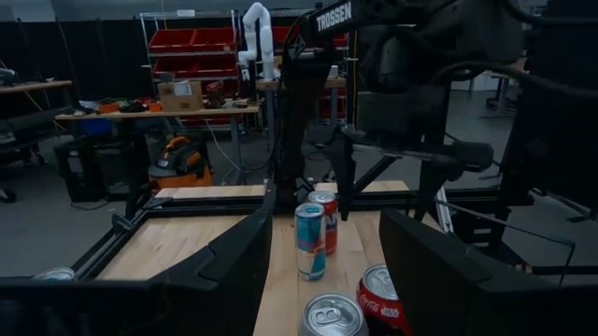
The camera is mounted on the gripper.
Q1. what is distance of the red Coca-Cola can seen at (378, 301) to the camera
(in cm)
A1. 31.1

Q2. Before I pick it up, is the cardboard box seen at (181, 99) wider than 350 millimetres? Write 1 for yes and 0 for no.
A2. 0

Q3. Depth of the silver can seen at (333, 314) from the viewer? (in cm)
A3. 28.0

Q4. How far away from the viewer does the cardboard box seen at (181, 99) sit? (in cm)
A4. 260.1

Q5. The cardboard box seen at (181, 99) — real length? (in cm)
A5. 35.6

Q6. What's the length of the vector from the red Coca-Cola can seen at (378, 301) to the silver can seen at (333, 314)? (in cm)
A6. 5.9

